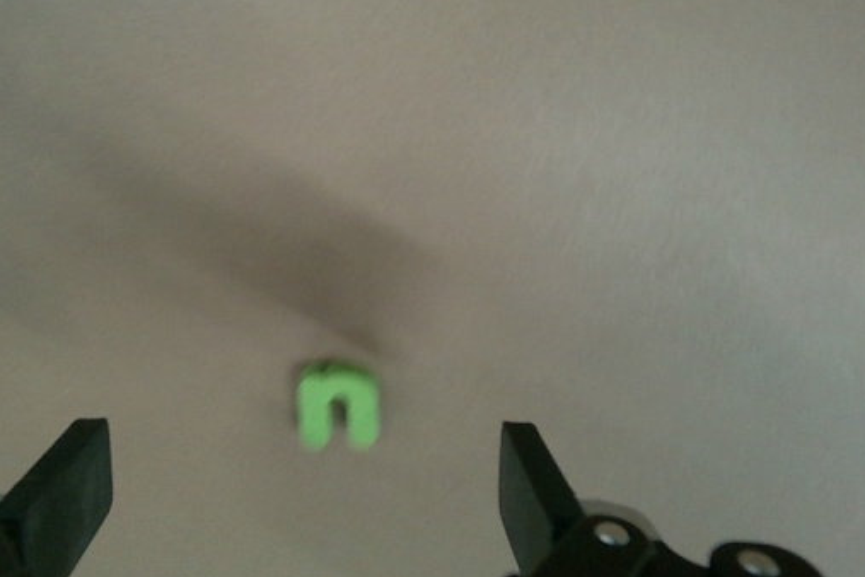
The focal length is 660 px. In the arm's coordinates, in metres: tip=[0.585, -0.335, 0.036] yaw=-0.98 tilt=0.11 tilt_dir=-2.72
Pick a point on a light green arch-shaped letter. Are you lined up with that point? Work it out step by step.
Light green arch-shaped letter: pixel (331, 384)
Where the gripper would land: (314, 396)
Gap right in the picture ≈ 0.005 m
Gap up in the picture ≈ 0.004 m
Picture right, in the arm's axes = (cos(yaw), sin(yaw)) = (cos(-0.98), sin(-0.98)) = (0.557, -0.830)
Picture up, in the arm's axes = (-sin(yaw), cos(yaw)) = (0.830, 0.557)
Move = gap right × picture right + gap up × picture up = 0.005 × (0.557, -0.830) + 0.004 × (0.830, 0.557) = (0.006, -0.002) m
Target = tip + move = (0.585, -0.335) + (0.006, -0.002) = (0.591, -0.337) m
Distance to move = √(0.006² + (-0.002)²) = 0.006 m
Lined up (within 0.02 m)? 0.006 < 0.02, so yes
